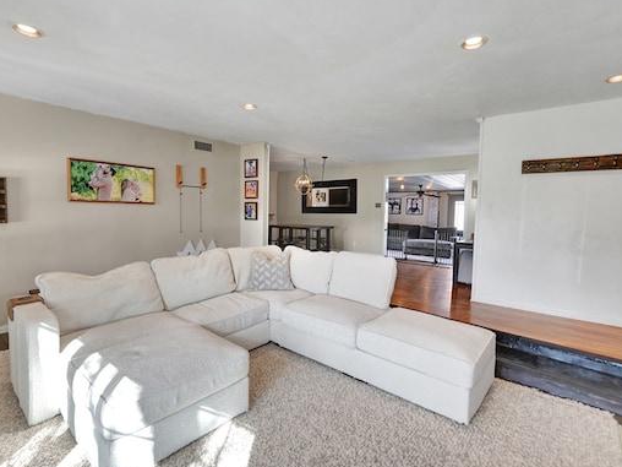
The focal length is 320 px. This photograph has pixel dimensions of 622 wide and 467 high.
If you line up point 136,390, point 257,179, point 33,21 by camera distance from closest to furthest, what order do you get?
point 136,390 < point 33,21 < point 257,179

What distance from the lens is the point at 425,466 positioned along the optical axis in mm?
1736

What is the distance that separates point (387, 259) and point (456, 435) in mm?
1452

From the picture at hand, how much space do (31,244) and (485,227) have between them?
5.27 m

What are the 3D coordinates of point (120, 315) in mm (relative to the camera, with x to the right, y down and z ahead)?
(-1519, 650, 2520)

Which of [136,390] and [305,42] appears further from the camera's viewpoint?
[305,42]

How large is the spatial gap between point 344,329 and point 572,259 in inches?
110

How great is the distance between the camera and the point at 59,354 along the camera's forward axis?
1.99 m

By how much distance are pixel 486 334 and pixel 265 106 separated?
9.99 feet

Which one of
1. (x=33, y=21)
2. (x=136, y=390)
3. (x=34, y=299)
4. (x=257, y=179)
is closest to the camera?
(x=136, y=390)

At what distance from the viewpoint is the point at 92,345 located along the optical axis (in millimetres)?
2019

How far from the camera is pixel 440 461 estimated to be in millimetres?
1770

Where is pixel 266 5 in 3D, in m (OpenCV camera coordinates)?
(-0.25, -1.27, 1.74)

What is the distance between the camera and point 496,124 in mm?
3858

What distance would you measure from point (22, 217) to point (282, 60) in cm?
326

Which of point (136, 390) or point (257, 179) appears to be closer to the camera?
point (136, 390)

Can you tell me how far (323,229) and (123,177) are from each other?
4.88m

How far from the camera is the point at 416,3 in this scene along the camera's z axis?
172 centimetres

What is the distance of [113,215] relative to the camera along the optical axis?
408 centimetres

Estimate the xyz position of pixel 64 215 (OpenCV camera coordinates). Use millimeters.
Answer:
(-2887, -219, 3662)

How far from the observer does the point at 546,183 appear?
3614 mm

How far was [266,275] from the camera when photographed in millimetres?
3466
